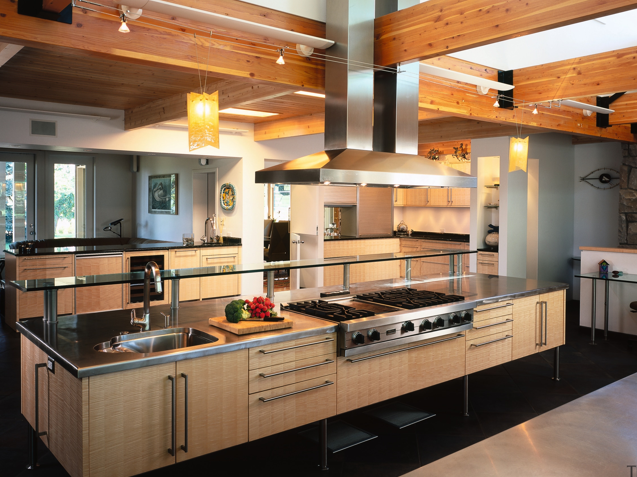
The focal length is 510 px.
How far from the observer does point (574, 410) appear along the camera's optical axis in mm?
1697

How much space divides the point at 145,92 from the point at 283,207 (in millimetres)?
5559

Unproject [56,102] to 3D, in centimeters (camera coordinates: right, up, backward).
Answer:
(-314, 164, -618)

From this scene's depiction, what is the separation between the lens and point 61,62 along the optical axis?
4429 mm

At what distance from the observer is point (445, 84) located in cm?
473

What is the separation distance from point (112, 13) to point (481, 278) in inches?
149

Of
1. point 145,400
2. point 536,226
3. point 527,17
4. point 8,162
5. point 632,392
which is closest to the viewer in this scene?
point 632,392

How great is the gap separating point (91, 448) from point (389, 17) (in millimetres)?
3259

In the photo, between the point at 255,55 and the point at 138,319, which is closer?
the point at 138,319

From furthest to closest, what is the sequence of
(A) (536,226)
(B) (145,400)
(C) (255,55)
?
(A) (536,226)
(C) (255,55)
(B) (145,400)

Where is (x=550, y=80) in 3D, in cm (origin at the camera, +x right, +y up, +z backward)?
(223, 152, -491)

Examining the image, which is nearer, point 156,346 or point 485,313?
point 156,346

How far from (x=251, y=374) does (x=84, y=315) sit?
1.25 metres

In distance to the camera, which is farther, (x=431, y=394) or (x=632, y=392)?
(x=431, y=394)

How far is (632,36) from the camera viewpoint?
6.17m

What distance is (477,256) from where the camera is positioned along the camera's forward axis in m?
7.79

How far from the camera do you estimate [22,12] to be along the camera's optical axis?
2.75m

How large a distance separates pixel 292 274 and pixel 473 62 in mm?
4717

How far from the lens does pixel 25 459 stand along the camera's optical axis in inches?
122

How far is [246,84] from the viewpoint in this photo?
4869 mm

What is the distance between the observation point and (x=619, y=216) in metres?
7.56

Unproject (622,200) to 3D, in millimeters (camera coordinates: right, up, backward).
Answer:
(4505, 569, -7535)

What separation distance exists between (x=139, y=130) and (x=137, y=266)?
1758 millimetres
